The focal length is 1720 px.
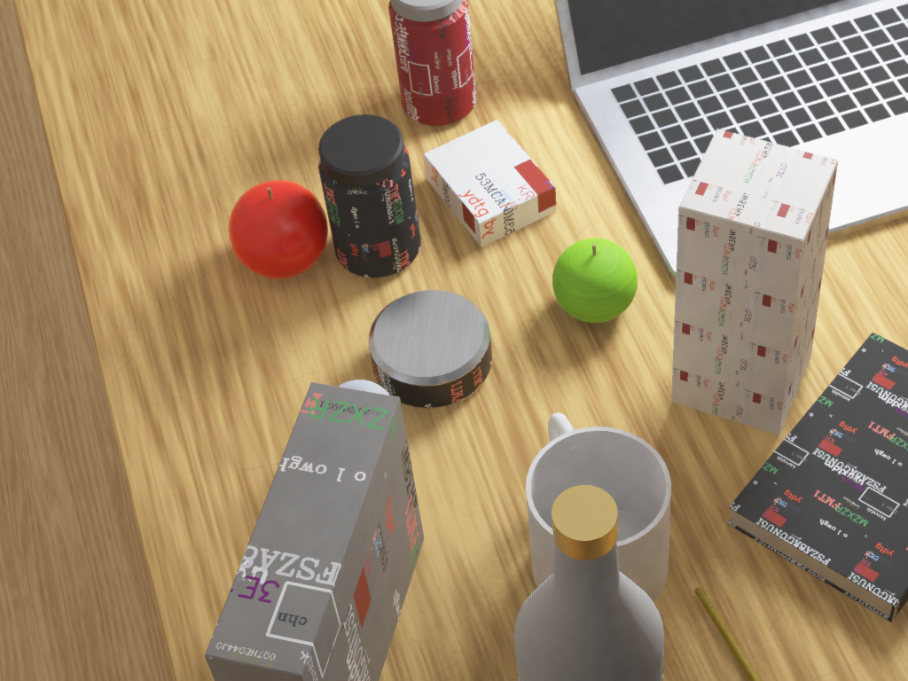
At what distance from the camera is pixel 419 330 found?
1.197 m

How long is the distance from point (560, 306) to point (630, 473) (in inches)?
7.57

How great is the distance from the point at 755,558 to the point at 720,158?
25.9 cm

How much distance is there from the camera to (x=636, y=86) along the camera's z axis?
4.465 ft

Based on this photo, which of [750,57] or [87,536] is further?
[87,536]

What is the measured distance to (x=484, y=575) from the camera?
111.2cm

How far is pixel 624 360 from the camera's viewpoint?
3.973 ft

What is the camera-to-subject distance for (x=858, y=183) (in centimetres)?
128.0

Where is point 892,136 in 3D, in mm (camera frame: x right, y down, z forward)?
(333, -155, 1307)

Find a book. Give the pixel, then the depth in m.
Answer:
(842,484), 1.110 m

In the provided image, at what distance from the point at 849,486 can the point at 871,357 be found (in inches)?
4.21

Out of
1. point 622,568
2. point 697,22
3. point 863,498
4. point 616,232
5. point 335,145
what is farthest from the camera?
point 697,22

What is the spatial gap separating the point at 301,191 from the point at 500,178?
0.152m

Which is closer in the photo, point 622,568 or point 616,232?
point 622,568

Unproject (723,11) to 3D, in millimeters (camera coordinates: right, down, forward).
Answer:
(214, -262, 1370)

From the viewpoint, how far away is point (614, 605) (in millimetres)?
827

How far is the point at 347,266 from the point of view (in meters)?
1.271

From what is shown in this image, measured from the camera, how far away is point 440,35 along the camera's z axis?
1.288 metres

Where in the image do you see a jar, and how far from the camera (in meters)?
[369,195], 1.199 meters
